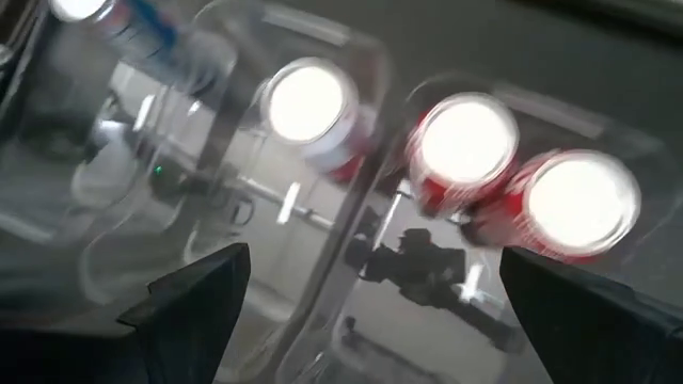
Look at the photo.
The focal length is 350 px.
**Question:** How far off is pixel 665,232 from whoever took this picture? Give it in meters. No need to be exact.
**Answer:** 0.29 meters

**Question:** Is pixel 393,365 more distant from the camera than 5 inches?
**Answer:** yes

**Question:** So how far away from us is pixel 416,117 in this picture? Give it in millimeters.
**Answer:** 340 millimeters

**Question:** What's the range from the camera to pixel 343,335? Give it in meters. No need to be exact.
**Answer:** 0.32 meters

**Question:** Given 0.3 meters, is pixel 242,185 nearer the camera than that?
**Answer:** no

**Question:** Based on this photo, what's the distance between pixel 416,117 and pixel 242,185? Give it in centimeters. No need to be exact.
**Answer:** 19 centimeters

